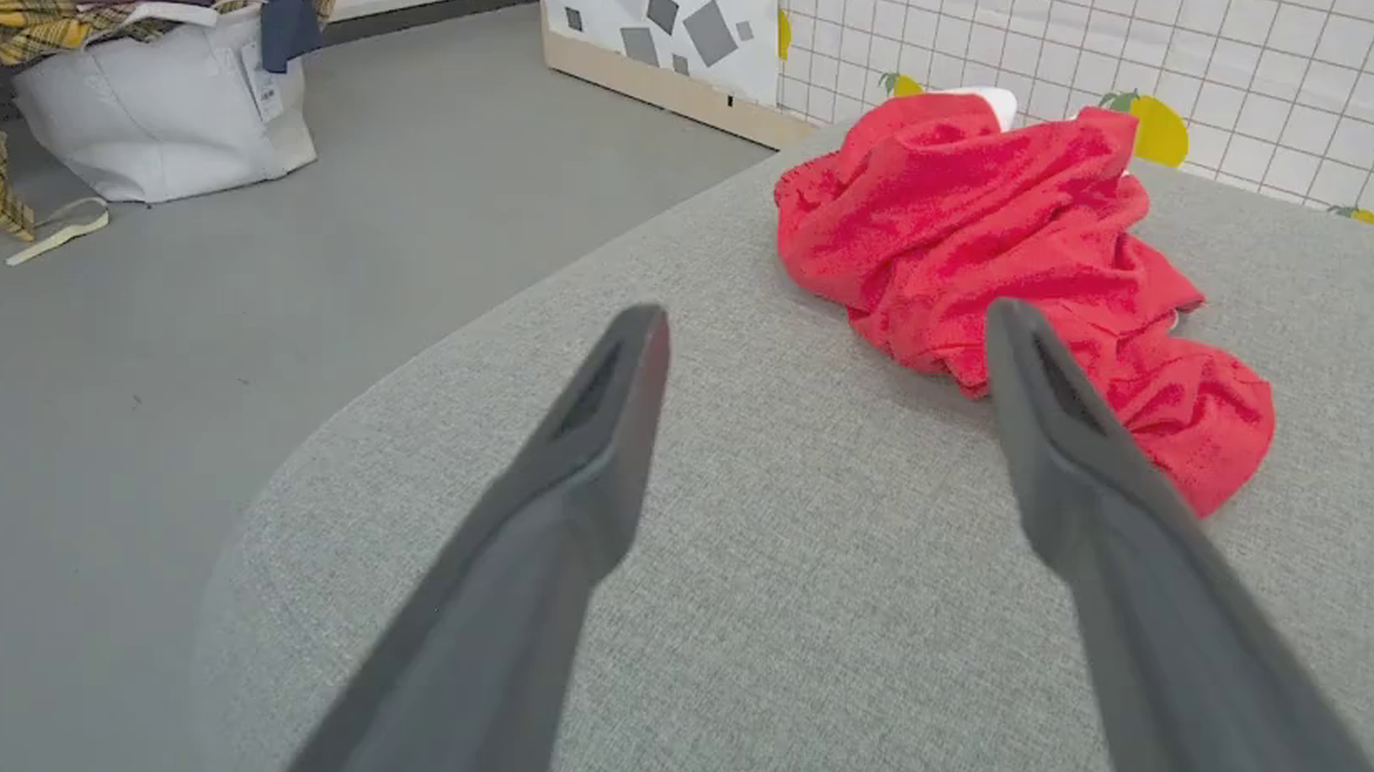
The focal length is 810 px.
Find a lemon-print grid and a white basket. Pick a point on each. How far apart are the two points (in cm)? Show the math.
Lemon-print grid: pixel (1373, 78), depth ≈ 82.7 cm
White basket: pixel (161, 115), depth ≈ 104.2 cm
Offset across the image ≈ 142.4 cm
Depth offset = 104.2 - 82.7 = 21.5 cm
Total distance = sqrt(offset across the image^2 + depth offset^2) = sqrt(142.4^2 + 21.5^2) = 144.0 cm
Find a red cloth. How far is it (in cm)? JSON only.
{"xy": [952, 214], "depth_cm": 31.5}
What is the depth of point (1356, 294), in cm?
37.6
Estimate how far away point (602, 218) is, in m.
1.132
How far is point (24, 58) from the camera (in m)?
0.904
